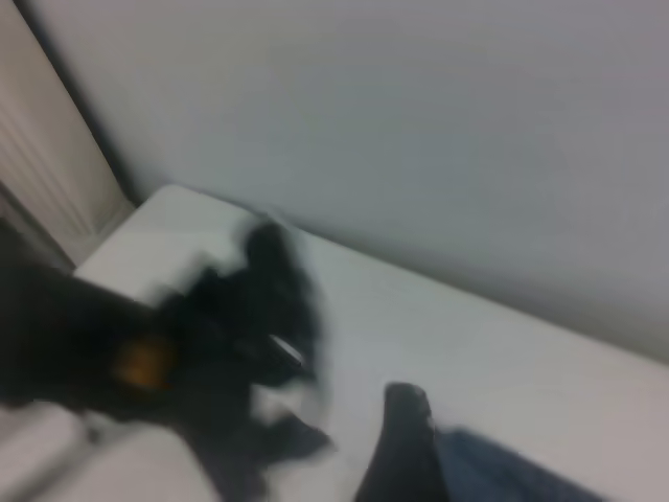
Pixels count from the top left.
- does the camera sit more than 13 inches from pixel column 617, row 164
= yes
- In this image, which is closer: pixel column 632, row 122 or pixel column 479, row 429?
= pixel column 632, row 122
- Pixel column 443, row 309 — depth, in inches? Roughly is fine. Digits only.
= 34
- farther from camera: pixel column 529, row 339 or pixel column 552, row 45?
= pixel column 529, row 339
- What's the distance between pixel column 516, row 426 and pixel column 617, row 164, in inches? Roughly is fine. Digits only.
= 12
- How far does the camera sit from pixel column 516, row 426, in inches? Roughly is fine. Digits only.
= 29
